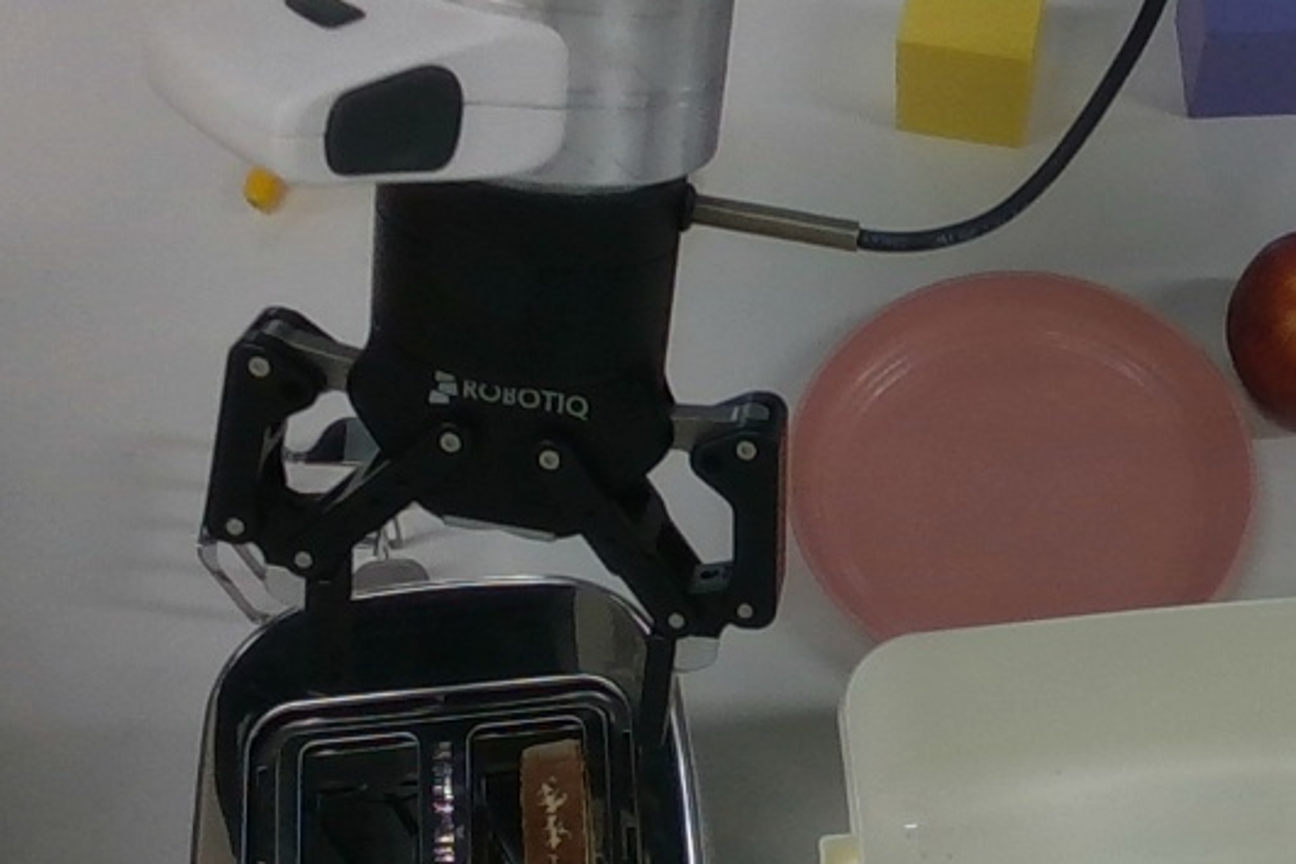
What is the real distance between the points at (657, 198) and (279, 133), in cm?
10.3
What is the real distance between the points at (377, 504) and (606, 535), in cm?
6.0
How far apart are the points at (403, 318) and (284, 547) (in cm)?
8.6
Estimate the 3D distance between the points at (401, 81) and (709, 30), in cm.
7.6
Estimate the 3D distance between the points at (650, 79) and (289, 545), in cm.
16.9
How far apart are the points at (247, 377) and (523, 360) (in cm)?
8.2
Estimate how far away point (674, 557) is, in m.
0.595
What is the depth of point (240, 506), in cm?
57.0
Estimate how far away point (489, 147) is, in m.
0.484
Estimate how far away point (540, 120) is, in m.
0.485
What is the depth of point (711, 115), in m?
0.520
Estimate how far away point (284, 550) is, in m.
0.575
